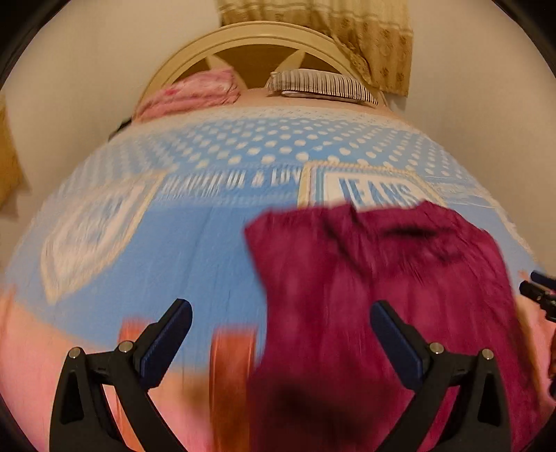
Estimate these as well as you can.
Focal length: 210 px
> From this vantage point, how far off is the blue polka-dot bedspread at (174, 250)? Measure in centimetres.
About 27.1cm.
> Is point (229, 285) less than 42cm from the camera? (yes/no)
Yes.
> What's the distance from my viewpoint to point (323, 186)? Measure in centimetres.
About 37.2cm.
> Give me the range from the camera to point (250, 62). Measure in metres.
About 1.044m.
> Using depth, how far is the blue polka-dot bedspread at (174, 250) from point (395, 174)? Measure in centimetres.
About 47.4cm.
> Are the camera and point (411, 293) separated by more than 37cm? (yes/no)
No.
